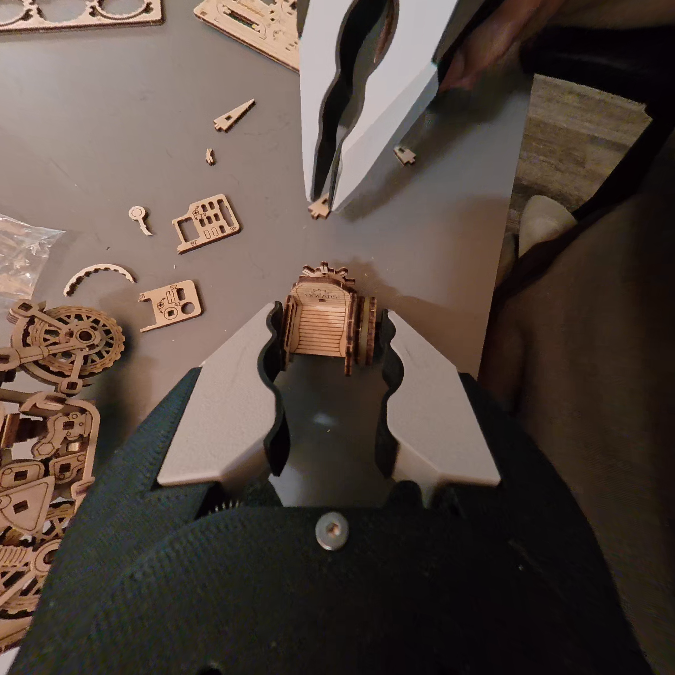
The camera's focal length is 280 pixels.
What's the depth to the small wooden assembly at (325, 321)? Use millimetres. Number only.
134
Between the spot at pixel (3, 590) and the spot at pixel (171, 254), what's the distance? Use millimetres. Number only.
153
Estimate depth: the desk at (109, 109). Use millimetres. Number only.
189
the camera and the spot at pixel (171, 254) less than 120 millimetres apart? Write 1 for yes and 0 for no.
0
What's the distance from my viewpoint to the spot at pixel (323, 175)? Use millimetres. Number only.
139
